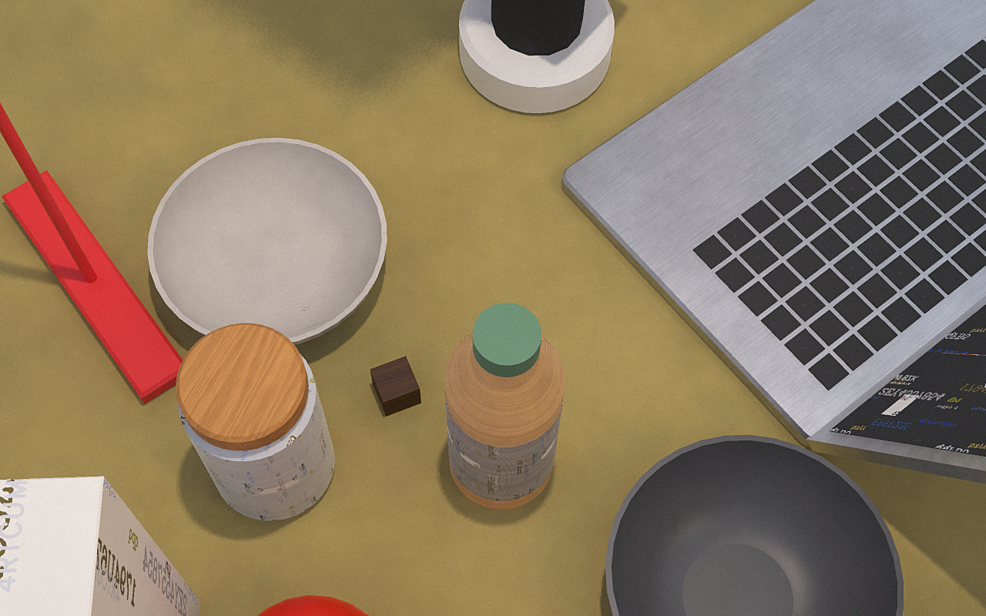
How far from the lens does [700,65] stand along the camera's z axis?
839 mm

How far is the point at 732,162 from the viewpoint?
79.3cm

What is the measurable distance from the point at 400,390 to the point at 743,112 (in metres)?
0.276

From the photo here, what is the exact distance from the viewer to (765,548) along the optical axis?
69.8 centimetres

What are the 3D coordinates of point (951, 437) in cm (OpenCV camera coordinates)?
(21.6, 6.1, 62.8)

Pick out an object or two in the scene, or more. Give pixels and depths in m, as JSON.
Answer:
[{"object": "bottle", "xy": [503, 408], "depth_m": 0.599}, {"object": "cube", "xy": [396, 386], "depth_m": 0.718}]

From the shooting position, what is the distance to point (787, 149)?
0.797m

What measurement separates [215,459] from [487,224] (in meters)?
0.240

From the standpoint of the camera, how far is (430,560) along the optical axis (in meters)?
0.697

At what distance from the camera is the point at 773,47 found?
831 millimetres

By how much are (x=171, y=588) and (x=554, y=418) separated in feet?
0.640

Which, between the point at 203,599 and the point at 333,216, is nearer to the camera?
the point at 203,599

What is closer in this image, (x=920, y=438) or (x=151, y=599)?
(x=151, y=599)

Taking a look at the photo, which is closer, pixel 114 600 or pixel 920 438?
pixel 114 600

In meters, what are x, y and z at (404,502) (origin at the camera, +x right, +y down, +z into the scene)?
(-0.047, 0.104, 0.711)

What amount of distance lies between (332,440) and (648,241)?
0.214 m

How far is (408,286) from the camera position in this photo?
0.768 meters

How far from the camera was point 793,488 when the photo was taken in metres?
0.691
